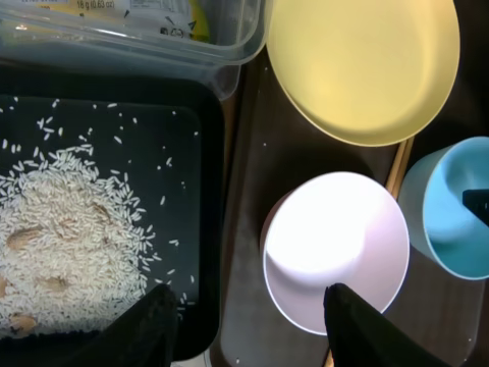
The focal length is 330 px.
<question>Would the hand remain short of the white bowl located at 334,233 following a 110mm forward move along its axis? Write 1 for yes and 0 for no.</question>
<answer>1</answer>
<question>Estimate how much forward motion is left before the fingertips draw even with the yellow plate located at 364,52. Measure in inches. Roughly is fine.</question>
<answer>10in</answer>
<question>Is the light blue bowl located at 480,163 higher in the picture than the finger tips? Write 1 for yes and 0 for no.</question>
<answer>1</answer>
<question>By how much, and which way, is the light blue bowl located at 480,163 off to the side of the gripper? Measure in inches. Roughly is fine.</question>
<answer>right 8in</answer>
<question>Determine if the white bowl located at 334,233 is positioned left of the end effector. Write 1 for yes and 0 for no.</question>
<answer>0</answer>
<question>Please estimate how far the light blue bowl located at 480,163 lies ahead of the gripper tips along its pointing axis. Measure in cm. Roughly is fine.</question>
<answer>21cm</answer>
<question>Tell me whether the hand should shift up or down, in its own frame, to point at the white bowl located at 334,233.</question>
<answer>down</answer>
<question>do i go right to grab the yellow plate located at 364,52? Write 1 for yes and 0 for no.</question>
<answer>1</answer>
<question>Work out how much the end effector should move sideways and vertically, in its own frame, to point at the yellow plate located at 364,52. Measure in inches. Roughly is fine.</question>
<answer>right 4in, then up 2in</answer>
